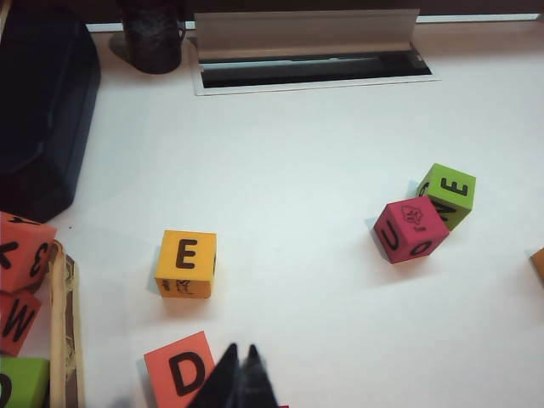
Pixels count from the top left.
Suppose the green block @ (448, 187) got nudged directly toward the E-topped yellow block @ (185, 267). Would it move to the left or right in the image? left
Which way should a virtual pan shift the view, left or right, so that the green block @ (448, 187) drifts toward the centre? right
If the photo were a map with north at the top, would the orange block @ (180, 365) be north of the E-topped yellow block @ (185, 267)? no
To touch the cube @ (410, 229) and then the E-topped yellow block @ (185, 267), should the gripper travel to the right or left? left
Would light from a torch held at the orange block @ (180, 365) have to travel right or left across the picture to reach the cube @ (410, 229)? right
If the gripper is at the image centre, which way, right or left, must it move in the image to reach the orange block @ (180, 365)? left
